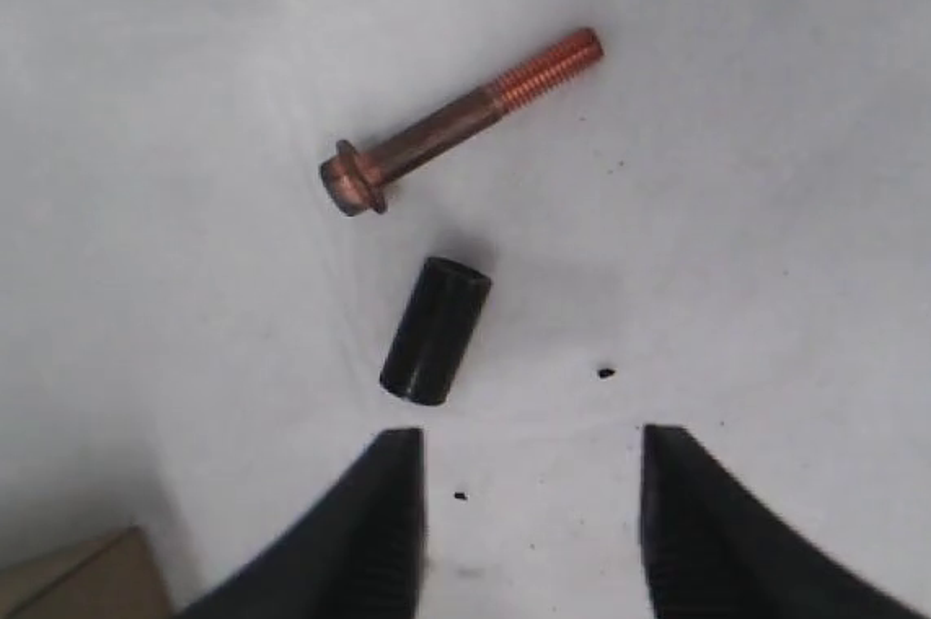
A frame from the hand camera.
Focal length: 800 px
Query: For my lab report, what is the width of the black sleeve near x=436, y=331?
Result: 18 millimetres
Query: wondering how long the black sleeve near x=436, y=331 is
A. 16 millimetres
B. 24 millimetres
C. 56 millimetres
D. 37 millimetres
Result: D
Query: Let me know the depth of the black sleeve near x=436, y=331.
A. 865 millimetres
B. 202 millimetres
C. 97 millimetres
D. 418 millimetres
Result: B
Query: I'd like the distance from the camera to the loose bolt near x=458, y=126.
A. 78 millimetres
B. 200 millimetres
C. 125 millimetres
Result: B
